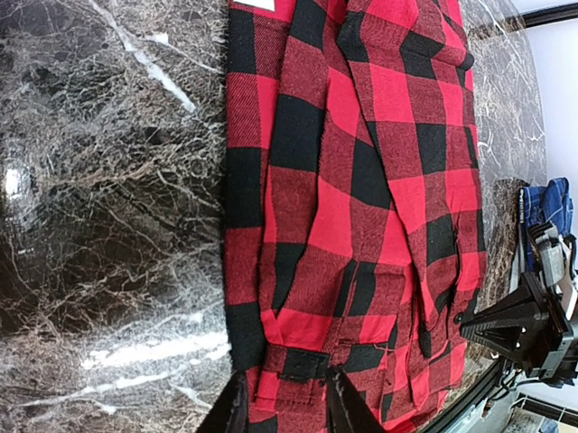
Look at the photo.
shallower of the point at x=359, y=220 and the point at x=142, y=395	The point at x=142, y=395.
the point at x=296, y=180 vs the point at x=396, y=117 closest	The point at x=296, y=180.
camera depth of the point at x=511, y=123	35.8 centimeters.
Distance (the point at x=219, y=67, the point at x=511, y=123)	43.7 centimeters.
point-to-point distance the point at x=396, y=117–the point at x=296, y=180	9.2 centimeters.
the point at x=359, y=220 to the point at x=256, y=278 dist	7.1 centimeters.
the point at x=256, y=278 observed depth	15.5 centimeters.
